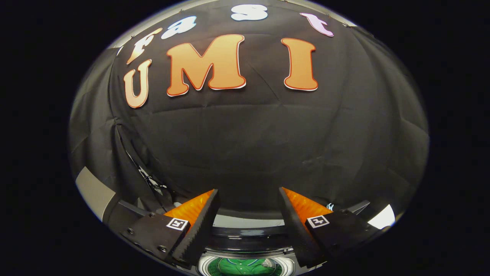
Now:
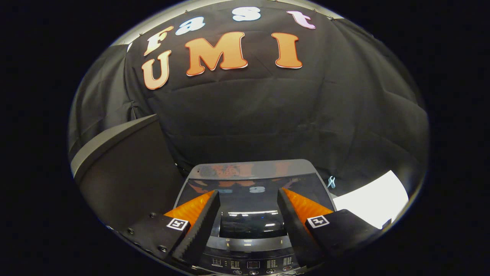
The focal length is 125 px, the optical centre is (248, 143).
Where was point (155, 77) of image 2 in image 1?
[135, 93]
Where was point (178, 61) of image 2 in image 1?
[159, 74]
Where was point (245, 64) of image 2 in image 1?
[243, 83]
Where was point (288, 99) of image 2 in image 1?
[295, 133]
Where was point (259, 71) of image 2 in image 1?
[261, 94]
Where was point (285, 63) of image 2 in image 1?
[296, 82]
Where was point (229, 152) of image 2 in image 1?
[221, 186]
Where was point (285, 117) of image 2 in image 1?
[289, 153]
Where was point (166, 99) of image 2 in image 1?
[148, 122]
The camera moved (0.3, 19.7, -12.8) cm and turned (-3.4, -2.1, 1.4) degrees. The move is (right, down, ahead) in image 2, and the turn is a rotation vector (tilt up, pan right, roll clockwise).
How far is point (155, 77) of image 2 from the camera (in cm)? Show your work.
In image 1: (135, 93)
Lens distortion: too large to triangulate
Estimated depth: about 60.6 cm
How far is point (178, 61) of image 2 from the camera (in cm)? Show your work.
In image 1: (159, 74)
Lens distortion: too large to triangulate
Estimated depth: about 54.6 cm
